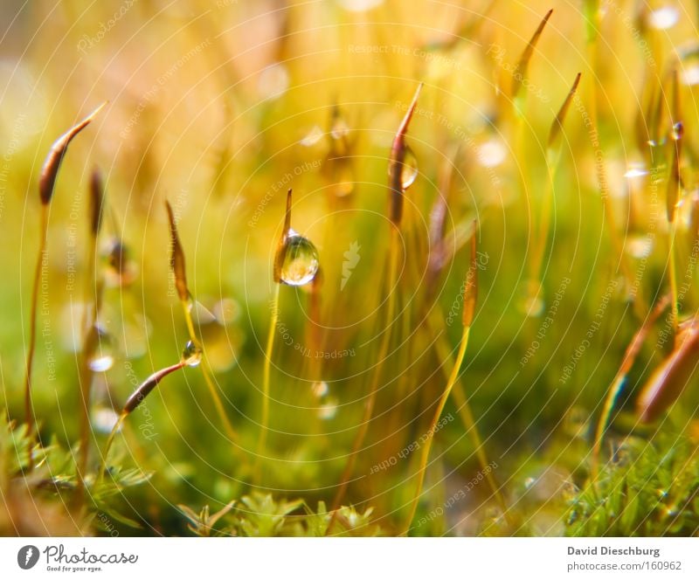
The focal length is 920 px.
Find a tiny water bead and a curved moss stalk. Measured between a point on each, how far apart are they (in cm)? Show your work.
Tiny water bead: at (299, 260), depth ≈ 3.7 cm
Curved moss stalk: at (38, 273), depth ≈ 3.7 cm
Gap in the image plane ≈ 1.1 cm
Depth gap = 3.7 - 3.7 = 0.0 cm
Total distance = √(gap in the image plane² + depth gap²) = √(1.1² + 0.0²) = 1.1 cm
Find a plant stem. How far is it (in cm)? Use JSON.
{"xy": [376, 374], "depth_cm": 3.8}
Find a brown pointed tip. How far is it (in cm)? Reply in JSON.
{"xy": [399, 160], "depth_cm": 3.7}
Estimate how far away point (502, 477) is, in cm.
3.8
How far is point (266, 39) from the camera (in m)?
0.039
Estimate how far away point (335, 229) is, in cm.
3.9
